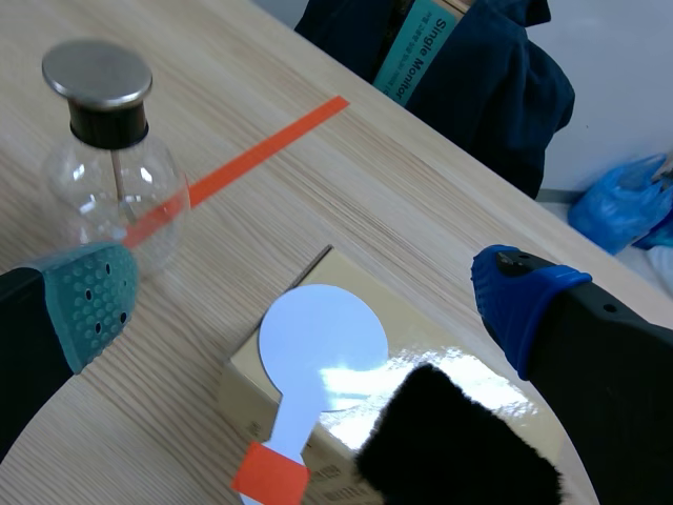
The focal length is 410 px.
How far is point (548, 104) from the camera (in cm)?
58.8
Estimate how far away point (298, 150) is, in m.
0.440
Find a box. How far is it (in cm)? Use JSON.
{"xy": [248, 397], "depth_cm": 20.8}
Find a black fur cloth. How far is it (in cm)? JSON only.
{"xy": [437, 449], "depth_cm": 19.6}
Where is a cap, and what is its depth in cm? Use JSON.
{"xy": [103, 79], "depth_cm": 20.6}
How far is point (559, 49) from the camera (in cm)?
116.3
